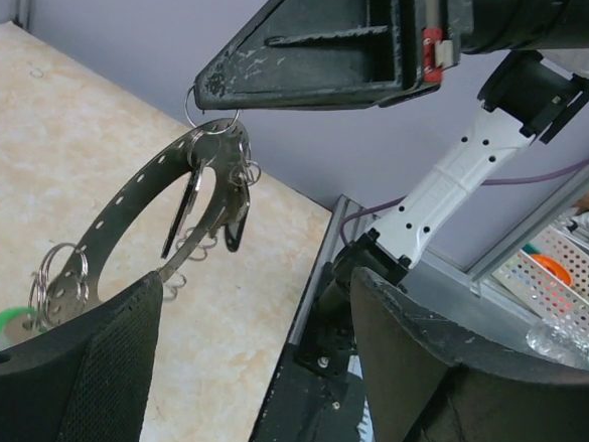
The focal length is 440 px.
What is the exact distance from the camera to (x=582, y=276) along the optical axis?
98.3 cm

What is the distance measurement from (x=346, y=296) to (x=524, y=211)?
1.411ft

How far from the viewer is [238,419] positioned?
445 mm

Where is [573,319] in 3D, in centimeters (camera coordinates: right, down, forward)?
(51.2, 18.2, 83.9)

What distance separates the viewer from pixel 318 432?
47.5 cm

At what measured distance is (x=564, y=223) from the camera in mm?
1283

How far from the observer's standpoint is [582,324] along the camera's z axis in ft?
2.73

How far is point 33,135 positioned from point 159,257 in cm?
26.8

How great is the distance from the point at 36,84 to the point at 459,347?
0.79 meters

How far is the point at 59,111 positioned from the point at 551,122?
665 millimetres

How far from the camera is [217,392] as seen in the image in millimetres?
456

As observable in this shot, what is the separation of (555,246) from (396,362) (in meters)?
1.07

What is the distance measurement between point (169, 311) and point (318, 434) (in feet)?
0.70

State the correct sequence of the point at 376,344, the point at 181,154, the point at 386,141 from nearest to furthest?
1. the point at 376,344
2. the point at 181,154
3. the point at 386,141

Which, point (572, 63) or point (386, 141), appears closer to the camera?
point (572, 63)

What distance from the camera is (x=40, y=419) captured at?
6.5 cm

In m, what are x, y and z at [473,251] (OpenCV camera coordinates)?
(0.336, 0.057, 0.850)

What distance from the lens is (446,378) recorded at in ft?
0.25

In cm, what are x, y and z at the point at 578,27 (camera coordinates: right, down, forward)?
(12.6, -8.6, 20.4)

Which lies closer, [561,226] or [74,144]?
[74,144]

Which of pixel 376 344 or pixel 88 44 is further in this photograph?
pixel 88 44

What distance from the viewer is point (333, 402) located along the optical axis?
50.8 cm

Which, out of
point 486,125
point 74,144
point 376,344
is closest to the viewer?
point 376,344
